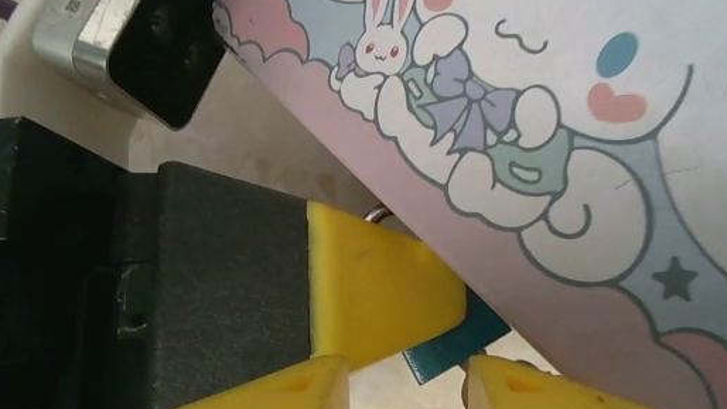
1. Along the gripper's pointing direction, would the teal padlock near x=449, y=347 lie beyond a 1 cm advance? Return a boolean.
True
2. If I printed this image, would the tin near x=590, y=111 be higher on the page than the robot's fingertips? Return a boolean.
True.
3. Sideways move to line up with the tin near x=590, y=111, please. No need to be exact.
Right by 0.03 m.
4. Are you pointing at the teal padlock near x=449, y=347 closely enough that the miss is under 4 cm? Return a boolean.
True
